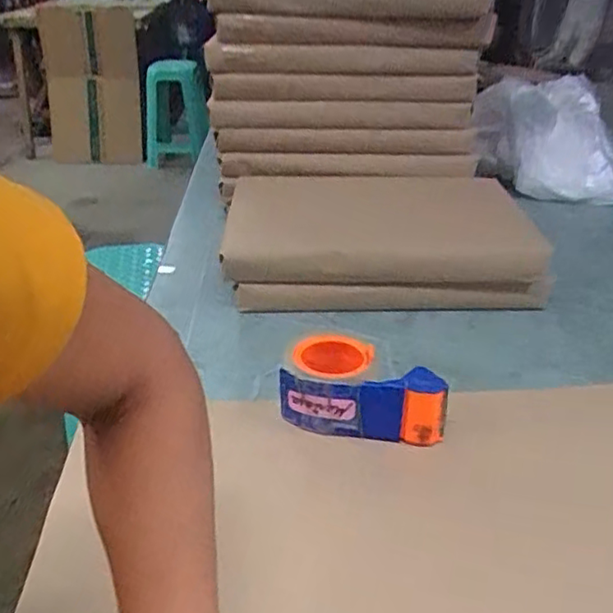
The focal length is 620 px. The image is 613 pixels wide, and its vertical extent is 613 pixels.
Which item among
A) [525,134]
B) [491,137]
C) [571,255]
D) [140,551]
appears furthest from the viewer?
[491,137]

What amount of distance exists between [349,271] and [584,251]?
1.731 feet

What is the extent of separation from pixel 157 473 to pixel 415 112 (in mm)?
960

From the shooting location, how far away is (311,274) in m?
0.754

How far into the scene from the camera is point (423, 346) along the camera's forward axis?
0.717 m

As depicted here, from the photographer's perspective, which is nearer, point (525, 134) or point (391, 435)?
point (391, 435)

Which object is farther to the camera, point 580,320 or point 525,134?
point 525,134

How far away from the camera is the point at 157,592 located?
0.313m

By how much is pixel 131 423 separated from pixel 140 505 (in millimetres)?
42

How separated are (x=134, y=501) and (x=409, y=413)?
0.974ft

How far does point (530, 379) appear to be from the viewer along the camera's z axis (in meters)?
0.686

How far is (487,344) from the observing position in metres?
0.716

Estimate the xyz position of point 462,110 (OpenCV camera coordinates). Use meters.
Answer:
(0.271, -0.341, 1.086)

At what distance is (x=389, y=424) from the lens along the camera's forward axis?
0.567m

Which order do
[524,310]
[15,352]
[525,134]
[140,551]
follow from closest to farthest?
1. [15,352]
2. [140,551]
3. [524,310]
4. [525,134]

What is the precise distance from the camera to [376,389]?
55.7 centimetres

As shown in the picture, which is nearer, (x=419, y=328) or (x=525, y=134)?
(x=419, y=328)

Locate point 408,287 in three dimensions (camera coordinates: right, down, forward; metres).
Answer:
(0.129, -0.024, 0.788)

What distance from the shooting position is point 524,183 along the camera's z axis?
122.6 cm

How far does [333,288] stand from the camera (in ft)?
2.522

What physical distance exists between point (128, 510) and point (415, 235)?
81.8cm

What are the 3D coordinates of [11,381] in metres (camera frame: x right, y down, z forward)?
(-0.123, 0.031, 0.261)

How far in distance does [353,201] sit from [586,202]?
53.5 centimetres
